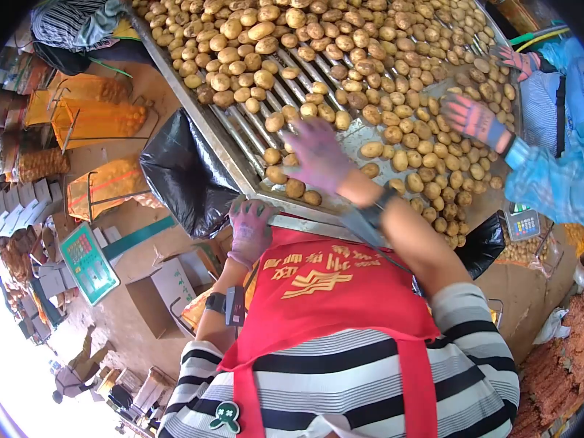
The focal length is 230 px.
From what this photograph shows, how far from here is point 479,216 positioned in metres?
0.49

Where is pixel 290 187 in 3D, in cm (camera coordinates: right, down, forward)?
(-0.3, -7.3, 51.5)

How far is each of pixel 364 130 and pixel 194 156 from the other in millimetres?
567

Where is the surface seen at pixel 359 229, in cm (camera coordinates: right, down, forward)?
(9.9, 1.5, 32.2)

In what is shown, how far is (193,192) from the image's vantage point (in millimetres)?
742

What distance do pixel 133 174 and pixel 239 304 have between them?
1.11m

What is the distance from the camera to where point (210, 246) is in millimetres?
1310

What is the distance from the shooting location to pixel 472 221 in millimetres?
501

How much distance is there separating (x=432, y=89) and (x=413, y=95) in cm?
8.5

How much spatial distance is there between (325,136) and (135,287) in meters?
1.17

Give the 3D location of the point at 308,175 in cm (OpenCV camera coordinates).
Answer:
(2.9, -7.7, 39.3)

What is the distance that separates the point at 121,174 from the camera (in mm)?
925

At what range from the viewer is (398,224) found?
0.31 m

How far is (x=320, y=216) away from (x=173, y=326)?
1.09 meters

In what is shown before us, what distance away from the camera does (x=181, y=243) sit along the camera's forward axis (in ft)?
4.67

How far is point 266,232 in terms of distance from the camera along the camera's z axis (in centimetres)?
46.1

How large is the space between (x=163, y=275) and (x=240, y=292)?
3.127 feet

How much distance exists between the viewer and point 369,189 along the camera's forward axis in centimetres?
34.0
